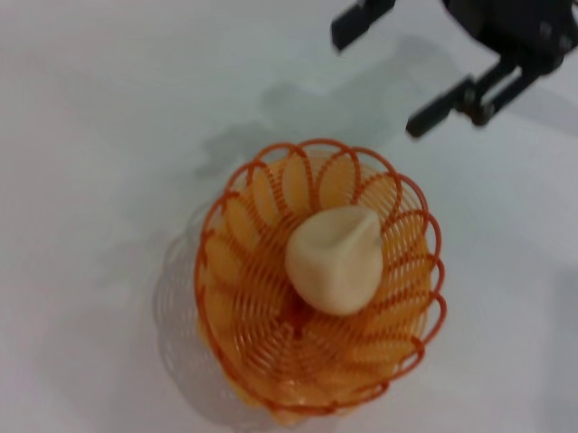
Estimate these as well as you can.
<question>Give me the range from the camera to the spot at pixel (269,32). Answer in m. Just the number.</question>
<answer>0.48</answer>
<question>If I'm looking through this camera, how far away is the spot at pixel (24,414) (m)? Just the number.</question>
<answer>0.25</answer>
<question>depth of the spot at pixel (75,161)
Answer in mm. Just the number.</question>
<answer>339</answer>
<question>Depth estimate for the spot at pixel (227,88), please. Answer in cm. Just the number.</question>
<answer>42</answer>
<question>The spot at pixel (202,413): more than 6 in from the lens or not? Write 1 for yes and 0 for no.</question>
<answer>1</answer>
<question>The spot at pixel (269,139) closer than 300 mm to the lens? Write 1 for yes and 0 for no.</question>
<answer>0</answer>
